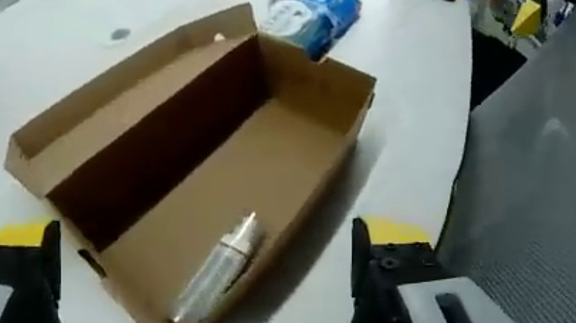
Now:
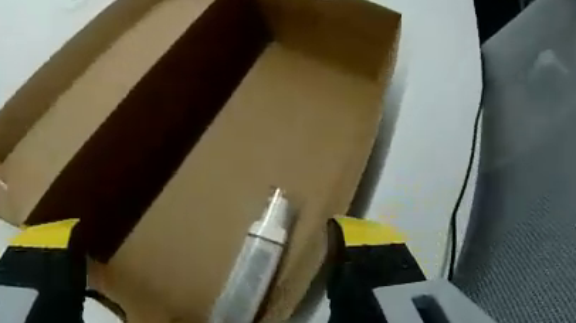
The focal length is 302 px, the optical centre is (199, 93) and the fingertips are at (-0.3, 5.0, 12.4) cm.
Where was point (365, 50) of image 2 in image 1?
[342, 108]
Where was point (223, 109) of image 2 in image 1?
[219, 148]
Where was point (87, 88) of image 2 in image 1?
[112, 114]
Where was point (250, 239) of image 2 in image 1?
[221, 247]
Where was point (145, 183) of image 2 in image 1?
[145, 193]
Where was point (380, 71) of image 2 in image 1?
[351, 127]
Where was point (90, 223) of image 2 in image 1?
[96, 214]
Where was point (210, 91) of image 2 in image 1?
[211, 131]
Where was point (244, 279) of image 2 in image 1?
[211, 278]
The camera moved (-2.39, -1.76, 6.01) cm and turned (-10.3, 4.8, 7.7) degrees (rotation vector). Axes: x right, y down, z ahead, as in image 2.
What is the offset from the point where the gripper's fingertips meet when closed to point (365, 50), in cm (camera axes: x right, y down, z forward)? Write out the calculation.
Same point in image 1: (342, 108)
Lens distortion: too large to triangulate
Estimated depth ≈ 25.4 cm
Right of the camera ≈ 15.8 cm
Down from the camera ≈ -4.1 cm
From the fingertips = (right, down, depth) - fingertips = (15.8, -4.1, 25.4) - (-0.3, 5.0, 12.4) = (16.1, -9.1, 13.0) cm
Is that point where the fingertips would close? no
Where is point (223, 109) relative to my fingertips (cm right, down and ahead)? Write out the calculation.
Same point in image 1: (219, 148)
Lens distortion: small
With the camera's turn undone = (219, 148) rotated by (10.3, -4.8, -7.7) degrees = (197, 92)
Parallax in x = 197 - 223 = -26 px
Pixels from centre = 197 - 199 = -2 px
Depth = (focal length × move right - pixels from centre × move ahead) / parallax = (302 × (-2.39) - (-2) × 6.01) / (-26) = (-721.78 - (-12.02)) / (-26) = -709.76 / (-26) = 27.3 cm
Right of the camera = (x - centre x) × depth / focal length = (223 - 199) × 27.3 / 302 = 2.2 cm
Down from the camera = (y - centre y) × depth / focal length = (109 - 93) × 27.3 / 302 = 1.4 cm
From the fingertips = (right, down, depth) - fingertips = (2.2, 1.4, 27.3) - (-0.3, 5.0, 12.4) = (2.5, -3.6, 14.9) cm
Is that point where the fingertips would close? no
